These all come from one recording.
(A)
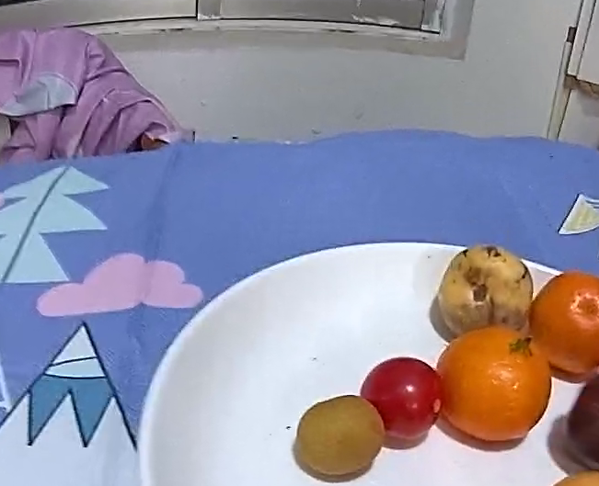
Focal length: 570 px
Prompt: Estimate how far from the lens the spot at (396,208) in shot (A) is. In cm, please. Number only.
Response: 38.1

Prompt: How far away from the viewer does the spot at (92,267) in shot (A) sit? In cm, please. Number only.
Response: 29.9

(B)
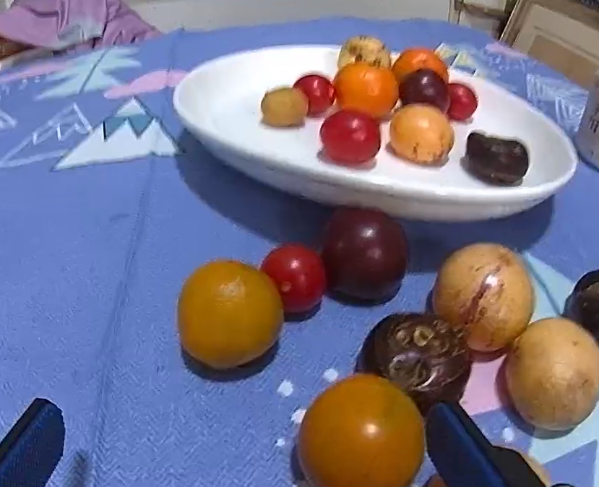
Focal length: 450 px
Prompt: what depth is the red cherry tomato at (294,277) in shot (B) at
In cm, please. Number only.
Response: 16.7

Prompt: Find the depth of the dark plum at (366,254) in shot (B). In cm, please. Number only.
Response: 17.5

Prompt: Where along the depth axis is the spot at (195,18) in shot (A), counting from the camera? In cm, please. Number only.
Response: 123.1

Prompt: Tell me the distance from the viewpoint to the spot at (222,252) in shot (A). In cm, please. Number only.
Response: 31.8

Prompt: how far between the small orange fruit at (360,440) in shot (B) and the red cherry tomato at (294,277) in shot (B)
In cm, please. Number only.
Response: 7.3

